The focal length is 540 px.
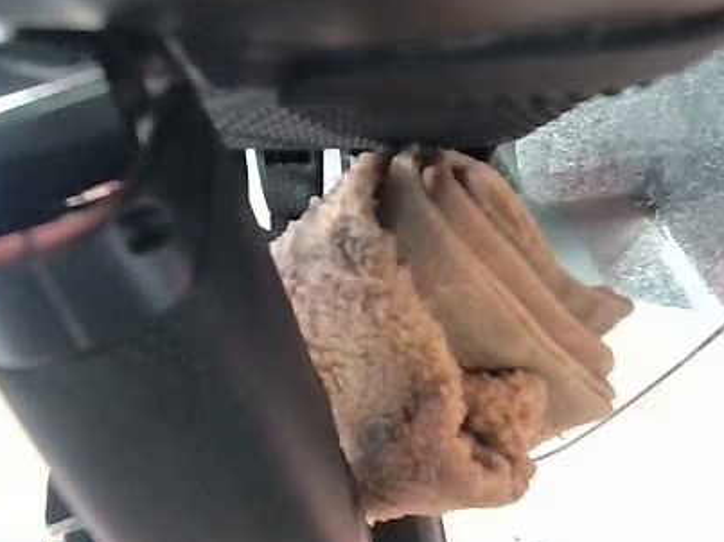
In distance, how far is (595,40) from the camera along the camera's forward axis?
0.06 metres

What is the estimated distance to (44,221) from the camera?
5.7 cm

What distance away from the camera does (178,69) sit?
0.06 m

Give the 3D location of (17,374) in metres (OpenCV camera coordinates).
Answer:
(-0.041, 0.012, 0.061)

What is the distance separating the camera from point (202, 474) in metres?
0.07

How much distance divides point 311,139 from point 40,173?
1.82 inches

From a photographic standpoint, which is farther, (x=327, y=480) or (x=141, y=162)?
(x=327, y=480)

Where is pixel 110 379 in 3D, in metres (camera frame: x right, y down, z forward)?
(-0.030, 0.013, 0.063)

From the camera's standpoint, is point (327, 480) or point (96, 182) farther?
point (327, 480)

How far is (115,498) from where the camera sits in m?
0.07

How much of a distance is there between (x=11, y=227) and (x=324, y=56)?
40 millimetres

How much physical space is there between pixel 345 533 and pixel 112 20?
8.5 cm

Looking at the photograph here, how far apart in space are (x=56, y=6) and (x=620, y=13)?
0.185 feet

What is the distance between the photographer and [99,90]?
0.191 ft

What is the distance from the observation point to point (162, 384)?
65 millimetres

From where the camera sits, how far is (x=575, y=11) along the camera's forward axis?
5.9 cm
